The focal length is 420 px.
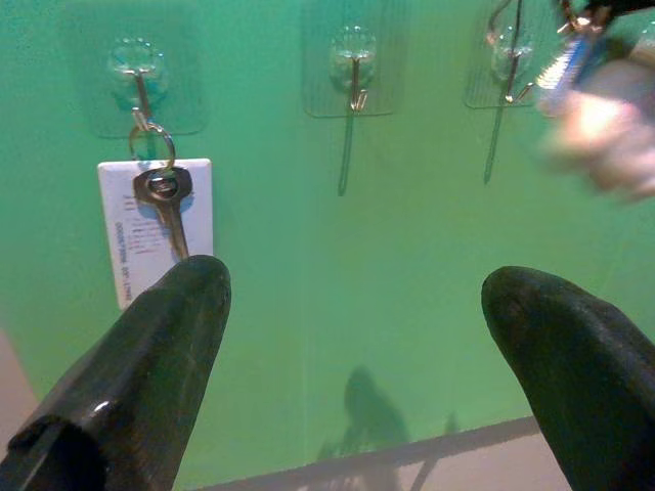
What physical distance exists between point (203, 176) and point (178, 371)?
15.9cm

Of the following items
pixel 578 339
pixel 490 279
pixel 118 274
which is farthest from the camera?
pixel 118 274

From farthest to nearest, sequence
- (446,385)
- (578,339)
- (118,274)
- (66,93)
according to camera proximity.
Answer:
(446,385), (118,274), (66,93), (578,339)

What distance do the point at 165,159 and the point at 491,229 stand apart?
0.204 m

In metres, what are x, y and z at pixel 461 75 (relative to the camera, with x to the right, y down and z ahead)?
(0.067, -0.093, 0.222)

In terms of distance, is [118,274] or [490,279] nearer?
[490,279]

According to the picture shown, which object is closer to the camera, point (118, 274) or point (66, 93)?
point (66, 93)

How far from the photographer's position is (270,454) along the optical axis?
35.1cm

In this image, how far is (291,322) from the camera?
10.97 inches

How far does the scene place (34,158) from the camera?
0.631 feet

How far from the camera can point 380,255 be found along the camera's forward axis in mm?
269

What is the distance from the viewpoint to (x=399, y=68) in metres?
0.213

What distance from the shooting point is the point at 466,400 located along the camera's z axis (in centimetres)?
37.9

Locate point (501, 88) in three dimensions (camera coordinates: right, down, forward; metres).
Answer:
(0.092, -0.089, 0.230)

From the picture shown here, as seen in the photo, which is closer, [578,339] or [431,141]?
[578,339]

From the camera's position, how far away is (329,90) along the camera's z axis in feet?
0.688

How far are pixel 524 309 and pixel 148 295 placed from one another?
7.3cm

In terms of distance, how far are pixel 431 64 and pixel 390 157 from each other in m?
0.052

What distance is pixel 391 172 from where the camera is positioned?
0.791 feet

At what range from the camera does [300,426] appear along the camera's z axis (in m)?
0.339

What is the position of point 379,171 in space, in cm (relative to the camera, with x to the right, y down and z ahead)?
(2.5, -4.4, 23.9)

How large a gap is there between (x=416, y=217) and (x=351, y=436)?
0.214m

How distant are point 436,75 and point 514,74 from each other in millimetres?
45
